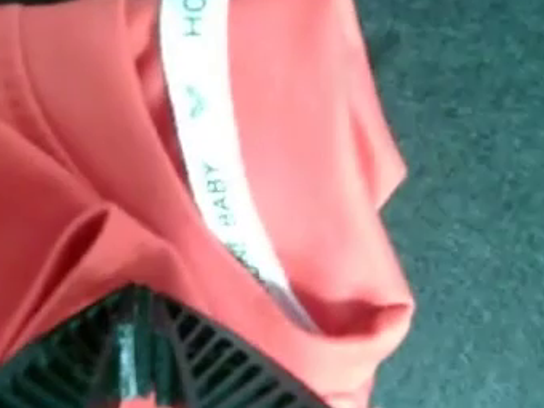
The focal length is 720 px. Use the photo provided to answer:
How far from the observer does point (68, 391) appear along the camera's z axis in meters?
0.099

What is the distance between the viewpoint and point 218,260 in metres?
0.124

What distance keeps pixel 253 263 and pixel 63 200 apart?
0.112 feet

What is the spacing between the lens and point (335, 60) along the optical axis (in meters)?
0.118

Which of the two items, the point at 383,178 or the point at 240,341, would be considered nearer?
the point at 240,341

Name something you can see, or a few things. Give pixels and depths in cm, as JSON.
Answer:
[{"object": "white neck label", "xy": [207, 125], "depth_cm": 11.8}]

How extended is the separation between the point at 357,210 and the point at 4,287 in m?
0.061

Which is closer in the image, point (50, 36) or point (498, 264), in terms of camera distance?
point (50, 36)

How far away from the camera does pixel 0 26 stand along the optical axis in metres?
0.114

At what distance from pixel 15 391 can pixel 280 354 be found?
1.88 inches

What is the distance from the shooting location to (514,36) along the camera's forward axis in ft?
0.513

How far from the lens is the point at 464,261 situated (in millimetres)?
164

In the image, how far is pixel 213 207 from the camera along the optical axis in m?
0.123

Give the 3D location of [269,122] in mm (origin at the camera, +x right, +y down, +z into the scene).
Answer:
(0, -13, 119)

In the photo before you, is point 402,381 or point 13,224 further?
point 402,381

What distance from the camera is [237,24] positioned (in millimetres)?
116

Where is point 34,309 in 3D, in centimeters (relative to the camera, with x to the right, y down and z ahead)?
(-4.0, 1.8, 11.8)

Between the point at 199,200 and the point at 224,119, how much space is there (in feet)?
0.048
